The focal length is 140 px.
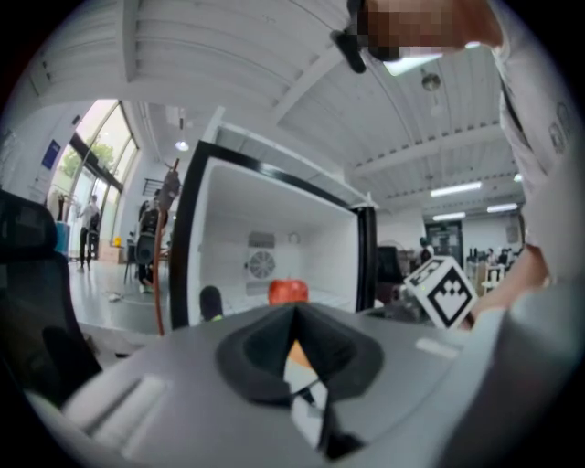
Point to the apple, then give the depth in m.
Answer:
(288, 292), 0.227 m

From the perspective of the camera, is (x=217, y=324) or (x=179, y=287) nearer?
(x=217, y=324)

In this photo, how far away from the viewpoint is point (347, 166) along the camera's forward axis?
240.0 cm

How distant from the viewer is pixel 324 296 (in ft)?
1.219

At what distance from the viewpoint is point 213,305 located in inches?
8.17

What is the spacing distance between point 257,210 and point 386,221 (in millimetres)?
5384

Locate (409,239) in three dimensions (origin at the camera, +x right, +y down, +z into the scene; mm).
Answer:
(3879, 226, 3792)

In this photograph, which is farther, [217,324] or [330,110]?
[330,110]

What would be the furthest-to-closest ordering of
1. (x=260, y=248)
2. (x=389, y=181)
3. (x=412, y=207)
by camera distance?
(x=412, y=207) → (x=389, y=181) → (x=260, y=248)

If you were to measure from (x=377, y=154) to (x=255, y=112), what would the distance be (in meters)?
2.101

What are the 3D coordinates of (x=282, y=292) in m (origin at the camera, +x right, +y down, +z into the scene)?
(-0.017, 0.104, 0.228)

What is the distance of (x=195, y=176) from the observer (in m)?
0.137

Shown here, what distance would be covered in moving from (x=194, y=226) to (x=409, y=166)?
345.6 cm

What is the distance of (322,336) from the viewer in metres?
0.073

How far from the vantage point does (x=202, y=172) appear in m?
0.143

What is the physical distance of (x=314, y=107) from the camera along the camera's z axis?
135.7 centimetres

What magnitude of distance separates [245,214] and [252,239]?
7.8 cm

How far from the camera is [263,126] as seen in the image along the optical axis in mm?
1468
